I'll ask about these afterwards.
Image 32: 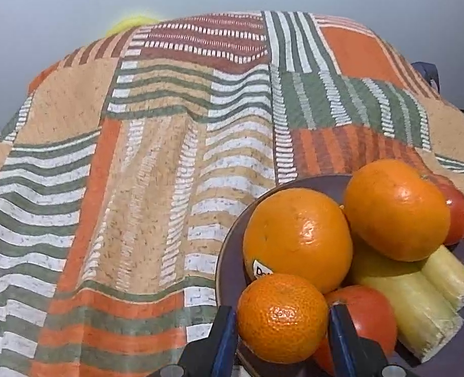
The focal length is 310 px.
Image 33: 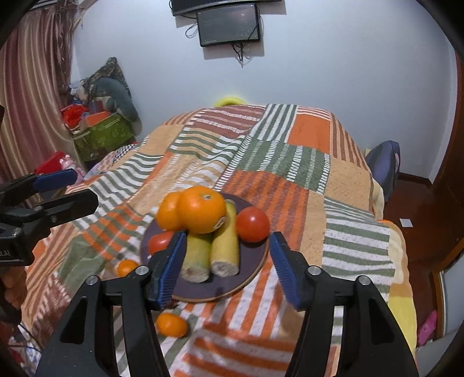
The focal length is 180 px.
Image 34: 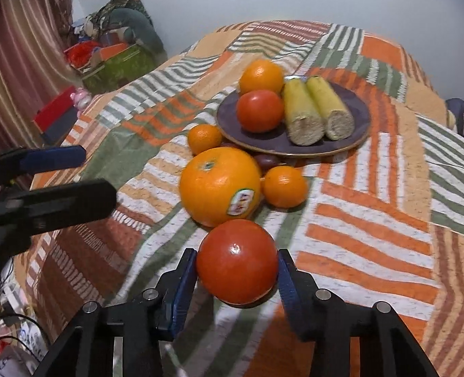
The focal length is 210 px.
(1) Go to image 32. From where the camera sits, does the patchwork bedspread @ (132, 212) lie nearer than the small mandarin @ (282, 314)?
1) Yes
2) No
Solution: 2
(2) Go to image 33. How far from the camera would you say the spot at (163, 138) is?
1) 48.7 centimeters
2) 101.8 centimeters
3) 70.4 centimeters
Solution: 1
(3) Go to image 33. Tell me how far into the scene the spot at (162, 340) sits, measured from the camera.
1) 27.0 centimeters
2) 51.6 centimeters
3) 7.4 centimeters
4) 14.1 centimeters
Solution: 4
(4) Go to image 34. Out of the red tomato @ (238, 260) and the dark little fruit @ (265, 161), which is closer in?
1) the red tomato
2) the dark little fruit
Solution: 1
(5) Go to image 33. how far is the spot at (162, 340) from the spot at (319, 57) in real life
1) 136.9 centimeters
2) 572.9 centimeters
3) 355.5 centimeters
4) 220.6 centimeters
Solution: 1
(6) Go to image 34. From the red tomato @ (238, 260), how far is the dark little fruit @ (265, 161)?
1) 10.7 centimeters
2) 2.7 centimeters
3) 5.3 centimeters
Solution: 1
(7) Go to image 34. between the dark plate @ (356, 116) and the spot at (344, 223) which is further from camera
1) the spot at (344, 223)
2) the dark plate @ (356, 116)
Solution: 2
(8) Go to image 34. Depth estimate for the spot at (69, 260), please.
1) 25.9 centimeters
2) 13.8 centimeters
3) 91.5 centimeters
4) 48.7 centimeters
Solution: 2
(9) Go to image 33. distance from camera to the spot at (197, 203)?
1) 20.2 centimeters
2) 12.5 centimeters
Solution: 1
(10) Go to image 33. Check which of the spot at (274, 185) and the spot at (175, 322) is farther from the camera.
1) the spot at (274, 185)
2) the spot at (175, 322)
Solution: 1
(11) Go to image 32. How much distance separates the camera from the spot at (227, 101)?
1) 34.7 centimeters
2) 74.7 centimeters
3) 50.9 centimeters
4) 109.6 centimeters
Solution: 1
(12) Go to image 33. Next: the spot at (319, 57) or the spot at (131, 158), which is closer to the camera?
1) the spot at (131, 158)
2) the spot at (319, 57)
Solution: 1
